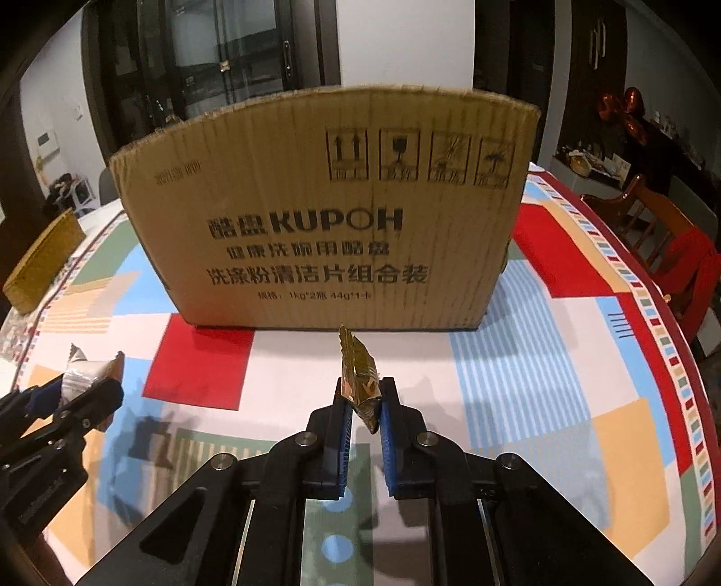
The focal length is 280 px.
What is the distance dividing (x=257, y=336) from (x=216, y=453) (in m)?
0.10

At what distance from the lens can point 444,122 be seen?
0.10 metres

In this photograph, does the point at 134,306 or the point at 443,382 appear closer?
the point at 443,382

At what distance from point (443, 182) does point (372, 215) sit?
0.135 feet

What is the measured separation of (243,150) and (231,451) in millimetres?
181

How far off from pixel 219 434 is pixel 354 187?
18.0cm

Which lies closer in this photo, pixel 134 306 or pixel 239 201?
pixel 239 201

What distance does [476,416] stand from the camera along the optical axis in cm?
16.5

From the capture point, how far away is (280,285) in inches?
7.17

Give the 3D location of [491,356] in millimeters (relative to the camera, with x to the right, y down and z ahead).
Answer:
(97, 35, 194)

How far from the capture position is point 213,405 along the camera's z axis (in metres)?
0.17

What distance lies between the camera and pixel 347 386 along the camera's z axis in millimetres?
99

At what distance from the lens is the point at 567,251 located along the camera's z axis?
0.28m

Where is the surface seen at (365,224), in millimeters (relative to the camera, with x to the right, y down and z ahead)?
(0, -47, 146)

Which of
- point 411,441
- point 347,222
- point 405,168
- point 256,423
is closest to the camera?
point 411,441

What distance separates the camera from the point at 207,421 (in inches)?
6.56

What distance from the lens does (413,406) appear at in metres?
0.17
